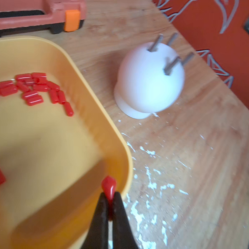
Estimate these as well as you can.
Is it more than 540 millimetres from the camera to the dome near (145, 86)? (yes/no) No.
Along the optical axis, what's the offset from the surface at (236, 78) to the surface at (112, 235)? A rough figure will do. Approximately -532 millimetres.
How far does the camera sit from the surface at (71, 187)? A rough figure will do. Approximately 195 millimetres.
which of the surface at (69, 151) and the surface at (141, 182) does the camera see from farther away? The surface at (141, 182).
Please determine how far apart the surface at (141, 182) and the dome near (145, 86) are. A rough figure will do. Approximately 154 millimetres.
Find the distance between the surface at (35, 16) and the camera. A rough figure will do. Approximately 236 millimetres.
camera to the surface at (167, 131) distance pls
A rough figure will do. Approximately 327 millimetres.
